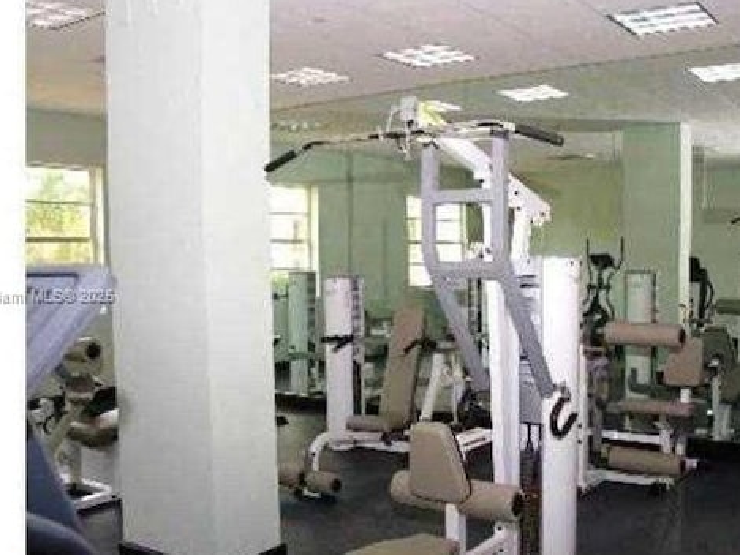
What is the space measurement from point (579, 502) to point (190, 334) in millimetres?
2119

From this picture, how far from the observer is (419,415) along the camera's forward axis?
15.6 ft

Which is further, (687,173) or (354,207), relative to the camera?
(354,207)

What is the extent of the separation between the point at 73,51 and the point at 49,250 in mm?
2167

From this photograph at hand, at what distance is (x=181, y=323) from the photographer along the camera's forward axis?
8.88ft

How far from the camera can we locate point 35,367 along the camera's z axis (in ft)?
3.50

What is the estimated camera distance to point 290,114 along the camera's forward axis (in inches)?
267

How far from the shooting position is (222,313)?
105 inches

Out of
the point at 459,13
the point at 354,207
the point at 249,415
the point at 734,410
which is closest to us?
the point at 249,415

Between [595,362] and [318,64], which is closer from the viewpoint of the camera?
[595,362]

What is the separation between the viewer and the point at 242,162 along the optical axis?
2.75 metres

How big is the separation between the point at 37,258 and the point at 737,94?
5329mm

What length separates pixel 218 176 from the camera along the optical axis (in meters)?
2.67

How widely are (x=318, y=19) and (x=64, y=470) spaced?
8.60ft

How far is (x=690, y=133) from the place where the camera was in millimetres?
5287

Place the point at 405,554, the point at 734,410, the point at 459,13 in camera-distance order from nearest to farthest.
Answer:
the point at 405,554, the point at 459,13, the point at 734,410

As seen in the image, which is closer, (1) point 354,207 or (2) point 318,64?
(2) point 318,64

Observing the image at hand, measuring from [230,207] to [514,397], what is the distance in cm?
113

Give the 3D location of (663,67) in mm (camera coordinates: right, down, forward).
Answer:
(1812, -1299, 5017)

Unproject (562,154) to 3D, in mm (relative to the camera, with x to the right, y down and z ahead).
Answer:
(1261, -809, 5333)

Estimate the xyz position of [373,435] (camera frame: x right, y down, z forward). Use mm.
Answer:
(24, 959, 4918)

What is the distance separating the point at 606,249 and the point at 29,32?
3.70m

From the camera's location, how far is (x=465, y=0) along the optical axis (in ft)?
12.7
